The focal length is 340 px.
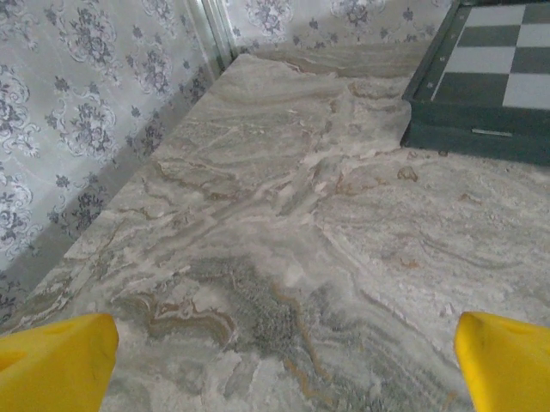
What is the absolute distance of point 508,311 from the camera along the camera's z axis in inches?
6.26

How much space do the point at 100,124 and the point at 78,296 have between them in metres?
0.193

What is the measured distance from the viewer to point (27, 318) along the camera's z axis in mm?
219

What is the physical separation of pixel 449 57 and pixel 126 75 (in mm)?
317

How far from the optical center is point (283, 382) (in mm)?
159

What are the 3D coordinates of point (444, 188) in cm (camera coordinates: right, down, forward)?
(10.8, -1.2, 22.0)

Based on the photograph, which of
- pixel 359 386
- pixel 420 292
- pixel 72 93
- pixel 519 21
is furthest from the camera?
pixel 72 93

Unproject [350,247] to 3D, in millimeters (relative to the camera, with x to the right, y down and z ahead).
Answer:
(43, 25, 204)

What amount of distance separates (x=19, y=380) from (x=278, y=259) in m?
0.155

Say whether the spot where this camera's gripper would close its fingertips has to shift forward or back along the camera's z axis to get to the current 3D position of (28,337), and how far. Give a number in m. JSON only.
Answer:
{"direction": "back", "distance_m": 0.017}

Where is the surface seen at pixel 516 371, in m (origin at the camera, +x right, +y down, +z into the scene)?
(0.050, 0.035, 0.070)

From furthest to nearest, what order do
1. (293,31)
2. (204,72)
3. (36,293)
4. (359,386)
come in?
1. (204,72)
2. (293,31)
3. (36,293)
4. (359,386)

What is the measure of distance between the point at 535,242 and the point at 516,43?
0.161 meters

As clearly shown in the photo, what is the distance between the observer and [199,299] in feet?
0.659

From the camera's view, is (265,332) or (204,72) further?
(204,72)

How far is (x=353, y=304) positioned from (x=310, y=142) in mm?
151

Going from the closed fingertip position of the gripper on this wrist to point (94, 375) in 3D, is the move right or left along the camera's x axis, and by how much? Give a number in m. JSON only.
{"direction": "left", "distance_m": 0.048}

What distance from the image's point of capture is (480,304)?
0.164 m

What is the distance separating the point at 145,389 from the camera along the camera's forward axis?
0.558 feet

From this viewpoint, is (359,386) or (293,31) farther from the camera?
(293,31)

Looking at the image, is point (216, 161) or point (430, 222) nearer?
point (430, 222)

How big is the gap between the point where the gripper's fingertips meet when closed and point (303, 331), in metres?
0.087

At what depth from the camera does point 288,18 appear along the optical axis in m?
0.443

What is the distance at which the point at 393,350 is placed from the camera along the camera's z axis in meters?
0.158

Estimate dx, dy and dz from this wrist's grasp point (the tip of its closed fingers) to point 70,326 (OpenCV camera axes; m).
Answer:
(-0.052, -0.006, -0.012)

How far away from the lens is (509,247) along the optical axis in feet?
0.594

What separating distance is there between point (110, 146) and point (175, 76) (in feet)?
0.457
